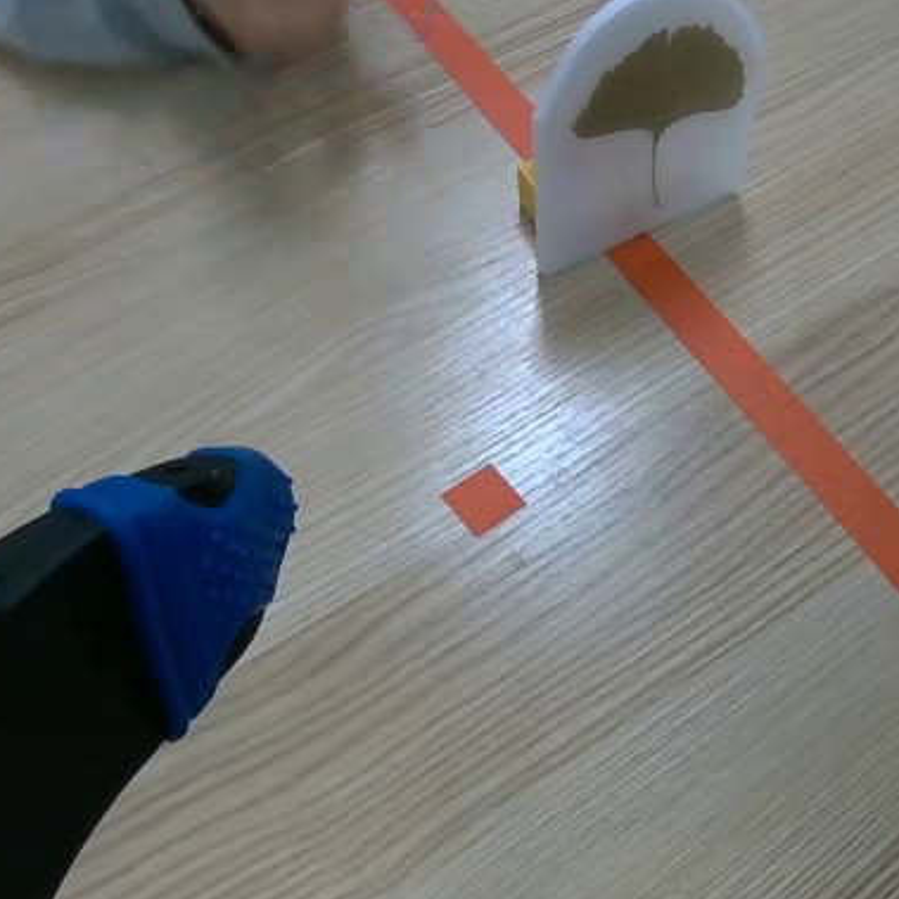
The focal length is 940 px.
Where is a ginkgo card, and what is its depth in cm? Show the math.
Location: (648, 112)
Opposite edges: (534, 159), (763, 55)
Size in the image = sqrt((763 - 534)^2 + (159 - 55)^2) = 252 px
Actual size: about 8.3 cm
Depth = focal length * actual size / size in the image = 940 * 8.3 / 252 = 31.0 cm
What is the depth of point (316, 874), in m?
0.255
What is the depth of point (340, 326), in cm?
33.1
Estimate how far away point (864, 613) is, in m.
0.288
